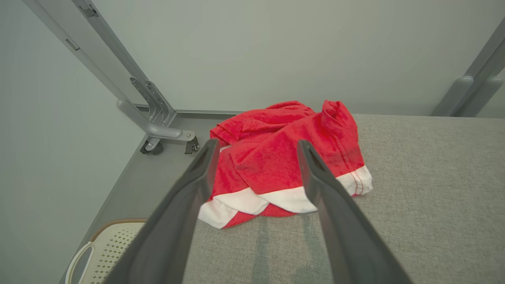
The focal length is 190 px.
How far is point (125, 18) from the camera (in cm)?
53.5
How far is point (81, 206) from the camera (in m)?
0.55
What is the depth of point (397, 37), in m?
0.41
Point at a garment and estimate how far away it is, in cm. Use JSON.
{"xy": [258, 187], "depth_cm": 22.0}
